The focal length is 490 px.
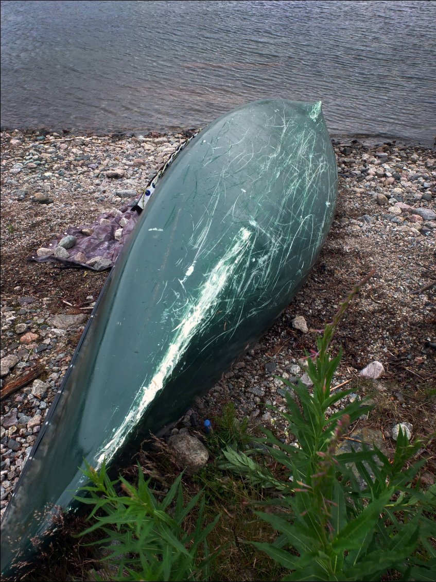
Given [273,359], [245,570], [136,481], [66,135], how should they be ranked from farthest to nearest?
[66,135]
[273,359]
[136,481]
[245,570]

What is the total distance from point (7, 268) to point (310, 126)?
2.38 m

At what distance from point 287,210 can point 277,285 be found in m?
0.44

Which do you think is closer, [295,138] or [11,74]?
[295,138]

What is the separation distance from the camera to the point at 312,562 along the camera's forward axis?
1.01 metres

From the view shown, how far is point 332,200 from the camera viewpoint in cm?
313

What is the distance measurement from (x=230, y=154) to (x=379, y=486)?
1.86 metres

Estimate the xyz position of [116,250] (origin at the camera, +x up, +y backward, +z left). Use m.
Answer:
(0.30, -3.63, 0.75)

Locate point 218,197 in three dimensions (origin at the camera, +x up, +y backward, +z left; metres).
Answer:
(0.46, -2.38, 0.00)

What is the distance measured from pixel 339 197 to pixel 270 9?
5.33 metres

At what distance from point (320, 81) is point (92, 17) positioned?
6.62 meters

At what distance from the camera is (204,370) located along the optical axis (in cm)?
207

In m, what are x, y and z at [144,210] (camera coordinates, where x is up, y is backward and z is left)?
(0.41, -2.46, 0.37)

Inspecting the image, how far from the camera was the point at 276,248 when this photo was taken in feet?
7.97

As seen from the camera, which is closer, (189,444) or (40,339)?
(189,444)

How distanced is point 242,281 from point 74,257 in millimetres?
1764

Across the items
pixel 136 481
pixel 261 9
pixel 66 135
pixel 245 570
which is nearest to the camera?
pixel 245 570

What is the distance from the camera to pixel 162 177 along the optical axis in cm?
267

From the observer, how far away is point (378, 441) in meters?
2.26

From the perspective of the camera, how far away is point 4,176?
5.06 metres

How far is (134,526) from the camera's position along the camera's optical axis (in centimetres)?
133

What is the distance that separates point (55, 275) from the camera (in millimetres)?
3439

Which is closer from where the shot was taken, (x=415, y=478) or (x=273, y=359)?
(x=415, y=478)
